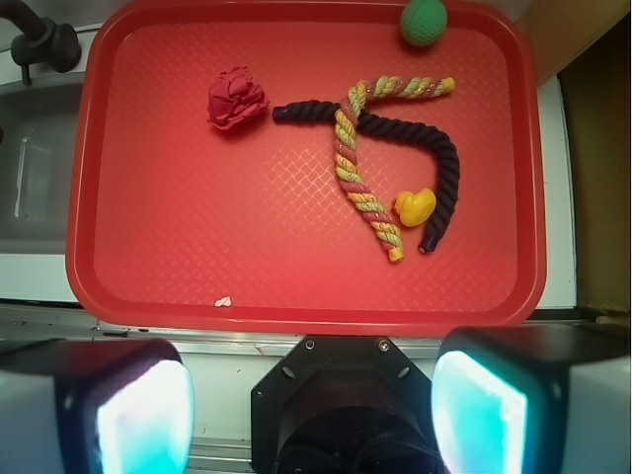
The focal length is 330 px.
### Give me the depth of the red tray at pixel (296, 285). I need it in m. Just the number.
0.28

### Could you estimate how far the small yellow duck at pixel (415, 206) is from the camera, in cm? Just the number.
27

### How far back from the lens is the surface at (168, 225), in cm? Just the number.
29

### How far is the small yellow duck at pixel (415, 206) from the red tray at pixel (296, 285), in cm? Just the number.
12

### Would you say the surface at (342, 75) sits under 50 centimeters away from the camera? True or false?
True

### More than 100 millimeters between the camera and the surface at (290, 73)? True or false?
True

